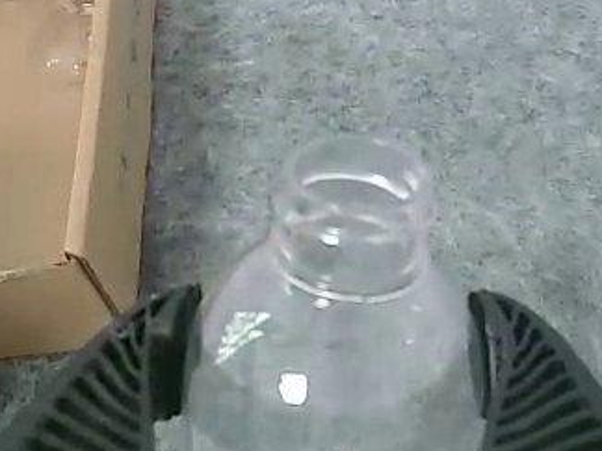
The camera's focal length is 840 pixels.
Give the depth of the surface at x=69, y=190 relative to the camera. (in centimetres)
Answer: 35.7 centimetres, roughly.
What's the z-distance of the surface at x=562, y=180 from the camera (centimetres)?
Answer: Maybe 33.5 centimetres.
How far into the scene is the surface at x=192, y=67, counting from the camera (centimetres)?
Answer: Its depth is about 38.9 centimetres.
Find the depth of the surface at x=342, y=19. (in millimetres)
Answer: 396 millimetres or so.
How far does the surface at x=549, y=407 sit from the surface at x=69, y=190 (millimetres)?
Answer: About 283 millimetres apart.
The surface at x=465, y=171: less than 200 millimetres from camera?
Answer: No
